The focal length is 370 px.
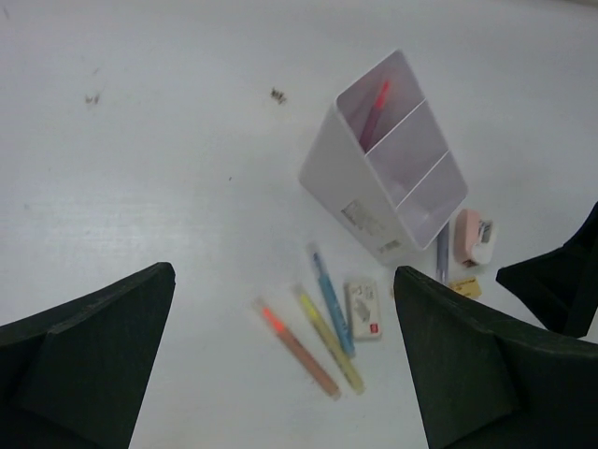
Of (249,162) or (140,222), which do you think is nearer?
(140,222)

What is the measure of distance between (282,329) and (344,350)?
63 mm

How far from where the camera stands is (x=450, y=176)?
1.207 feet

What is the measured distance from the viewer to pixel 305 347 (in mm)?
348

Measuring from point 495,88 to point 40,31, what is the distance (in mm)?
581

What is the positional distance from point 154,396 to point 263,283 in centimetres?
13.5

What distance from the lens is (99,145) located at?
36.3 cm

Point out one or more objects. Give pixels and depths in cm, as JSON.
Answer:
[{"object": "translucent box", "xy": [338, 181], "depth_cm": 34.6}, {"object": "pink pen", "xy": [374, 111], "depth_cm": 35.9}, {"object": "white eraser", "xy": [363, 310], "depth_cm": 35.8}, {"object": "blue pen", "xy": [332, 301], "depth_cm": 36.0}]

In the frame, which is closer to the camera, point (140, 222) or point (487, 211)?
point (140, 222)

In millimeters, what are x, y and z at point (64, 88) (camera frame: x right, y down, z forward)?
(-238, -146, 373)

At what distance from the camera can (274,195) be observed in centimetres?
39.1

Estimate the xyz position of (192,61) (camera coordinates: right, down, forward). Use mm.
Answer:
(-118, -195, 420)

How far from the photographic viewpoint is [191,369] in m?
0.32

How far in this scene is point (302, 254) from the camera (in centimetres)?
37.7

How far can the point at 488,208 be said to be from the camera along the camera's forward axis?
45.4 centimetres

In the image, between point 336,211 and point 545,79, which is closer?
point 336,211

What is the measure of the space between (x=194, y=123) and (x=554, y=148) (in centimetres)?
49.5

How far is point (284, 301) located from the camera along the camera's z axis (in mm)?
357
